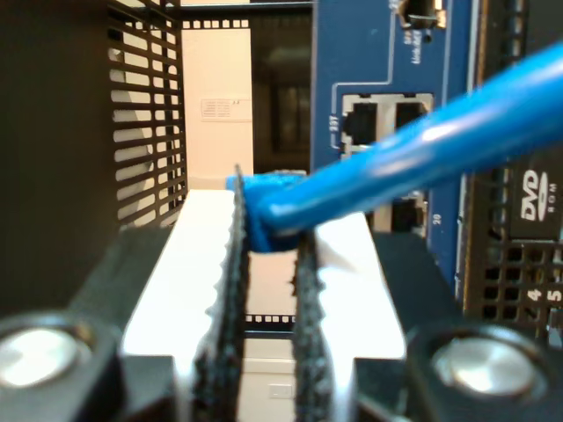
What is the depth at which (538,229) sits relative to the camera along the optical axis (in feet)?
0.50

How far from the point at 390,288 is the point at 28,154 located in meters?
0.26

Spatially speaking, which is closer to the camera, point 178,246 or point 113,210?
point 178,246

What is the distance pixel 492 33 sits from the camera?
0.14 meters

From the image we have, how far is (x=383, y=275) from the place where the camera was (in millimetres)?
82

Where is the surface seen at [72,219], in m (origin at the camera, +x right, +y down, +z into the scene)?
(-0.134, 0.006, 0.335)

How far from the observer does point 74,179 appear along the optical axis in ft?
1.10

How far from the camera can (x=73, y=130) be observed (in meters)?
0.33

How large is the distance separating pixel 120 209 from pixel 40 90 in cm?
12.5

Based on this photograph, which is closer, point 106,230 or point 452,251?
point 452,251

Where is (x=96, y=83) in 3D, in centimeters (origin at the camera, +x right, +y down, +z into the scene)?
(-12.7, -8.4, 35.7)

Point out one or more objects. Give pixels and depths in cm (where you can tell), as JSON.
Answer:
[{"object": "ports", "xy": [387, 119], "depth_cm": 16.3}, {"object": "cable", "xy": [396, 162]}]

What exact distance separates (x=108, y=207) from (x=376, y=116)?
26.8 centimetres

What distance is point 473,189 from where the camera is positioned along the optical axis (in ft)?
0.52

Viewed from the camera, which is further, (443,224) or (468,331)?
(443,224)

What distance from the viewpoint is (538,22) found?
0.14 metres

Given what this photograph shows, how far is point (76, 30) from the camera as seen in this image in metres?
0.33

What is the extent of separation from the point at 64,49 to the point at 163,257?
0.28 metres
